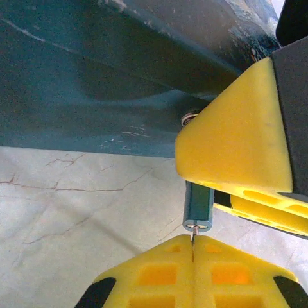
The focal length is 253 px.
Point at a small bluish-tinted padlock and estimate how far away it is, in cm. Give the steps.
Location: (198, 203)
Endpoints: (184, 207), (212, 209)
Size in pixels = √((212 − 184)² + (209 − 207)²) = 28 px
True size ≈ 1.1 cm
Distance from the camera = focal length × true size ÷ size in pixels = 253 × 1.1 ÷ 28 = 9.9 cm
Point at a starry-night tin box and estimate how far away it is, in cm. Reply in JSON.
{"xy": [86, 77], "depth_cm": 6.4}
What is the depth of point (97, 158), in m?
0.12
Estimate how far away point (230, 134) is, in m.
0.07
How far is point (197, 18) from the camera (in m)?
0.07
